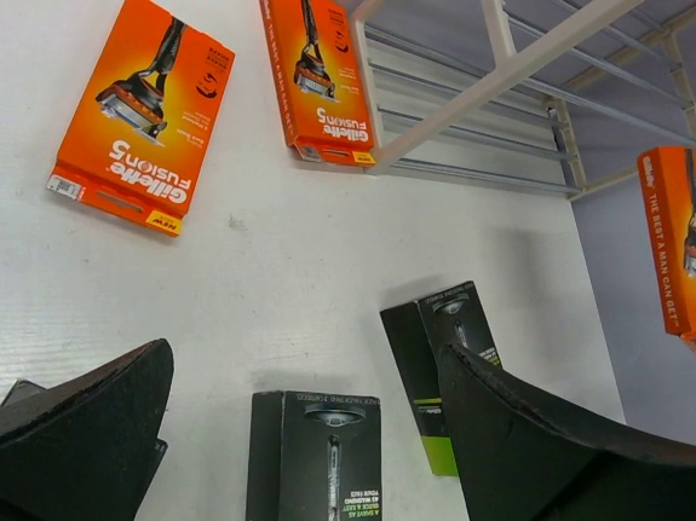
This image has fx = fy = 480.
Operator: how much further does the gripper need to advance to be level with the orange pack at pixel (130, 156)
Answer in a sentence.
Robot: The approach depth from the fingertips to the orange pack at pixel (130, 156) is about 0.230 metres.
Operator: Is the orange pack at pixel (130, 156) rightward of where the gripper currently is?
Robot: no
